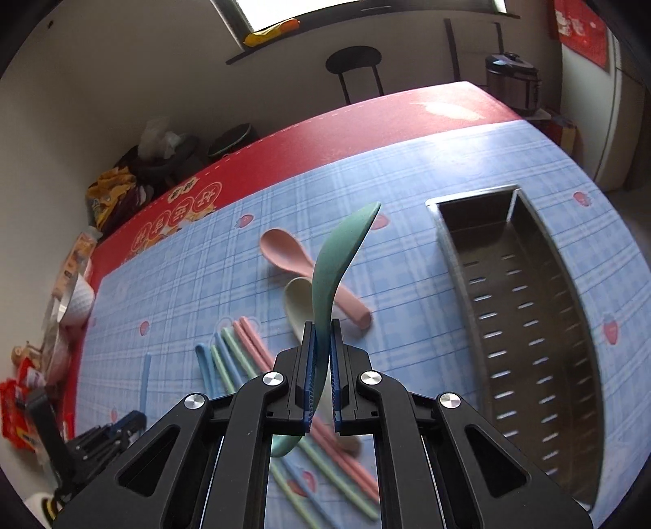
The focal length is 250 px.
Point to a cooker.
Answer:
(514, 84)

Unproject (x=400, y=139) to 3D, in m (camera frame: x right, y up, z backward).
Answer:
(0.115, 0.190, -0.317)

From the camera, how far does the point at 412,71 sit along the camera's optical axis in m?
0.876

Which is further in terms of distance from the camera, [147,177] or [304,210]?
[147,177]

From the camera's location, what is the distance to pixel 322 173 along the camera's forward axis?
13.01 inches

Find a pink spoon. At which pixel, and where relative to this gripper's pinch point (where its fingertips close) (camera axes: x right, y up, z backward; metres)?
(285, 250), offset (-0.037, 0.057, -0.129)

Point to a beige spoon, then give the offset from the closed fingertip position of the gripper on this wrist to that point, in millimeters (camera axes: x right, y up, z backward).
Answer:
[296,298], offset (-22, 12, -87)

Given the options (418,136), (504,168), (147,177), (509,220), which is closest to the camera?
(509,220)

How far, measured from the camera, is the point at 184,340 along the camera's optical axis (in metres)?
0.261

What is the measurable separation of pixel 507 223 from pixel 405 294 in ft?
0.422

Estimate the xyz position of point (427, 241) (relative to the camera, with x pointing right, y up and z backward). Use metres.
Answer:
(0.099, 0.026, -0.218)

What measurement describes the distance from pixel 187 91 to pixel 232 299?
46.51 inches

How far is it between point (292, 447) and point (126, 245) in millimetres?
621

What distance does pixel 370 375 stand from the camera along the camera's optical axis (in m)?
0.078

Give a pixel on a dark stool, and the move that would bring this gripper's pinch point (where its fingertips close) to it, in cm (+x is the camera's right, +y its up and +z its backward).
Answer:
[354,62], offset (13.9, 91.6, -65.6)

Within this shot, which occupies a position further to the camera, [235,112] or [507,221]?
[235,112]

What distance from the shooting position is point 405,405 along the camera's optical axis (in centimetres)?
6.3

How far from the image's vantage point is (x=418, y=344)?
0.176 meters

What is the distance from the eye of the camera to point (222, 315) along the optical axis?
0.260 m

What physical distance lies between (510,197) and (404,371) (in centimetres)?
17.7

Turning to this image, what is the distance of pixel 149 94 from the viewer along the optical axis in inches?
31.03

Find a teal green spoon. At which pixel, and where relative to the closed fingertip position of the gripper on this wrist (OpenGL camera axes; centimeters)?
(339,252), offset (0.6, 4.4, 3.1)

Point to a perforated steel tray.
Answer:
(524,309)
